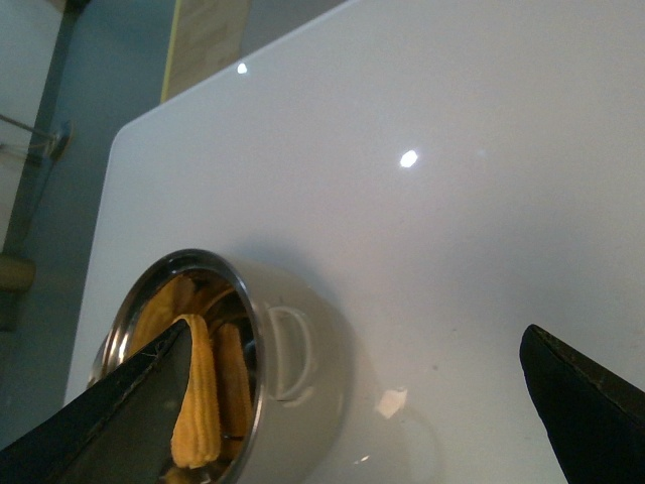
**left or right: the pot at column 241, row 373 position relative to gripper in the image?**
Left.

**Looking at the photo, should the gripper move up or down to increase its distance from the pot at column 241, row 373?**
Up.

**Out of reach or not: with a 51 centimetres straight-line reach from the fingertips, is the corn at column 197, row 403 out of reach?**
No.

